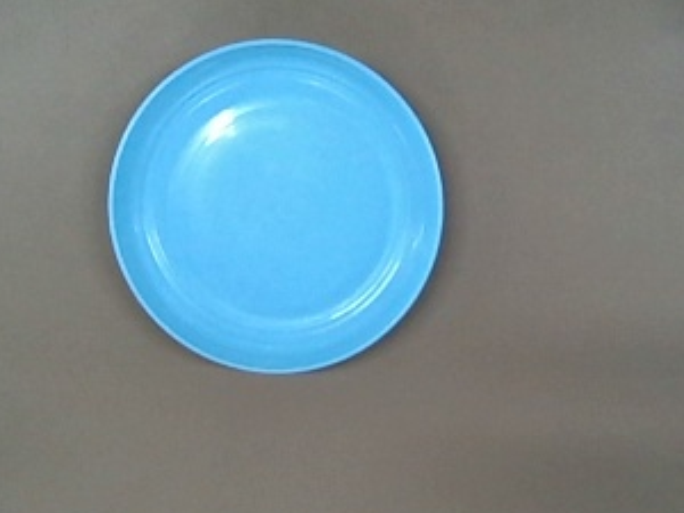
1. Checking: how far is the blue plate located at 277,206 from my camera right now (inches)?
21.4in
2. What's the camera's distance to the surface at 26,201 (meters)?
0.552m
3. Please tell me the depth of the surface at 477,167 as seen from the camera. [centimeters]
54.7cm
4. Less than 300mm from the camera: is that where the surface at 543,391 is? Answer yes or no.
no
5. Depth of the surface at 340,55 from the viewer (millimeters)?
524mm
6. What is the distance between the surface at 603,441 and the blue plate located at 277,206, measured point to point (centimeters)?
25.8cm
